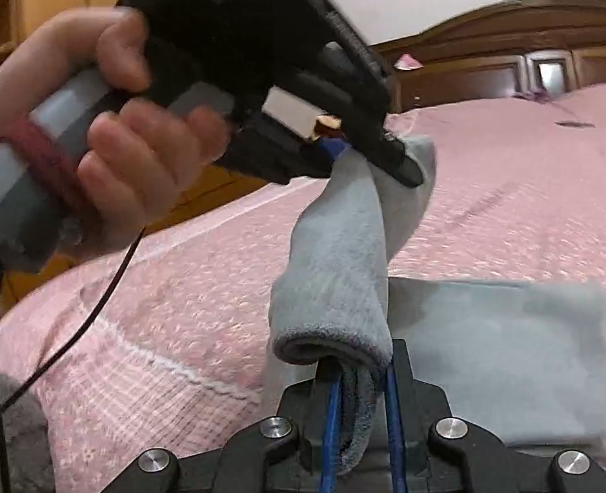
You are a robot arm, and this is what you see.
can see the dark wooden headboard - Y
